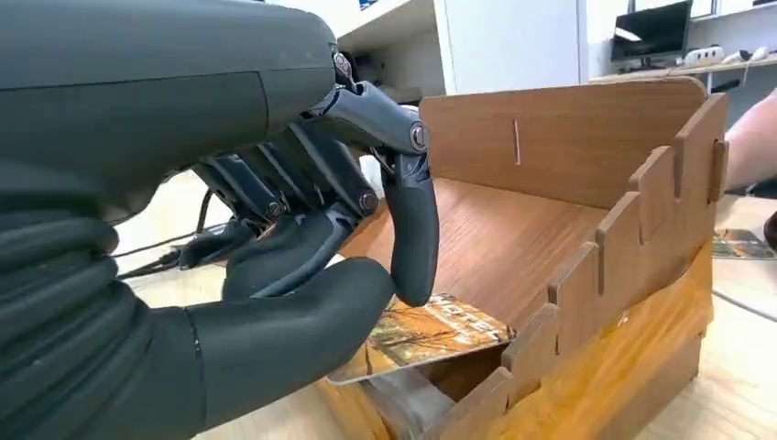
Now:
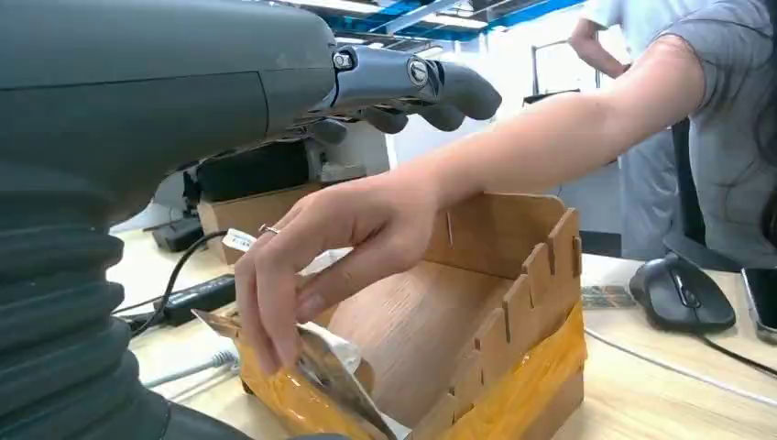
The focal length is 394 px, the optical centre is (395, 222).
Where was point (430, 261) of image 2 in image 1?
[489, 187]
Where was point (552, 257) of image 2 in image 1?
[678, 170]
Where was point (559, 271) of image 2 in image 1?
[687, 193]
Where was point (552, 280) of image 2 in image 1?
[674, 206]
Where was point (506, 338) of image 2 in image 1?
[597, 288]
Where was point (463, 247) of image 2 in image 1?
[535, 165]
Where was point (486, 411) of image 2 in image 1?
[560, 390]
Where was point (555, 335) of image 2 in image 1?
[671, 288]
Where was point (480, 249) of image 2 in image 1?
[560, 168]
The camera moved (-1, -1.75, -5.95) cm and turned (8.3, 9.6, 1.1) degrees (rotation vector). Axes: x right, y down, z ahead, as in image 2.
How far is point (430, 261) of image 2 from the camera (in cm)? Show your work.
Match in image 1: (489, 187)
Lens distortion: small
Without the rotation = (489, 187) rotated by (-8.3, -9.6, -1.1) degrees = (421, 243)
Parallax in y = 243 - 261 = -18 px
Pixels from centre = 243 - 222 = 21 px
Depth = (focal length × move down - pixels from centre × move ahead) / parallax = (394 × (-1.75) - 21 × (-5.95)) / (-18) = (-689.5 - (-124.95)) / (-18) = -564.55 / (-18) = 31.4 cm
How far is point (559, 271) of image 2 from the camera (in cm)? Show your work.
Match in image 1: (687, 193)
Lens distortion: small
Without the rotation = (687, 193) rotated by (-8.3, -9.6, -1.1) degrees = (595, 246)
Parallax in x = 595 - 559 = 36 px
Pixels from centre = 595 - 395 = 200 px
Depth = (focal length × move right - pixels from centre × move ahead) / parallax = (394 × (-1) - 200 × (-5.95)) / 36 = (-394 - (-1190)) / 36 = 796 / 36 = 22.1 cm
